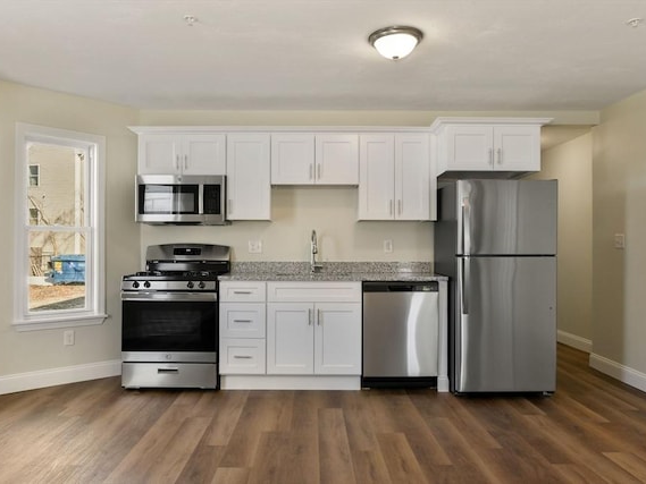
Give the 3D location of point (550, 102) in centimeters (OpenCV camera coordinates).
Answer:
(204, -126, 378)

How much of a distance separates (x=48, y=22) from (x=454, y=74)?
8.86ft

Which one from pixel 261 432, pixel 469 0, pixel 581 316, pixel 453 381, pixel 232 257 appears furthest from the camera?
pixel 581 316

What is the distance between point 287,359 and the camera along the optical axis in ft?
11.1

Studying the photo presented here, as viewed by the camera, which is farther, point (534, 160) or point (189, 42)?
point (534, 160)

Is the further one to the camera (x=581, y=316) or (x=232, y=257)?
(x=581, y=316)

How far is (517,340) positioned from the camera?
3.26 metres

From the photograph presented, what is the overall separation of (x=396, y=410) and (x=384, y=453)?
64cm

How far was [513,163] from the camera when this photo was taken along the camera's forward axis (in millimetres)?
3576

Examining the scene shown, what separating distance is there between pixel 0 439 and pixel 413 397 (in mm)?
2803

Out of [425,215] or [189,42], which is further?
[425,215]

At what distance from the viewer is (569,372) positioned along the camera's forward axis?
3952 mm

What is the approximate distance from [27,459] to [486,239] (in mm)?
3304

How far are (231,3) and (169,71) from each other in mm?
1099

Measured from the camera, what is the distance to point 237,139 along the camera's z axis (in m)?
3.66

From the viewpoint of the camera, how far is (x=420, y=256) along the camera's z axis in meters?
4.02

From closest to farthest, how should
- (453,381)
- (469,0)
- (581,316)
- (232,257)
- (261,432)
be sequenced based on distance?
(469,0) → (261,432) → (453,381) → (232,257) → (581,316)

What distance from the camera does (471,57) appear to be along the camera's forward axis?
2.86 meters

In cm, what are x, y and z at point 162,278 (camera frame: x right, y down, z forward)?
(-132, 30, 336)

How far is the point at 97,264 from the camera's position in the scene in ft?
12.0

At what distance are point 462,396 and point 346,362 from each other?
37.3 inches

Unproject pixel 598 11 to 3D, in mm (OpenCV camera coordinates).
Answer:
(1496, -1252, 2285)

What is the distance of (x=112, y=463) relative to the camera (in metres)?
2.23
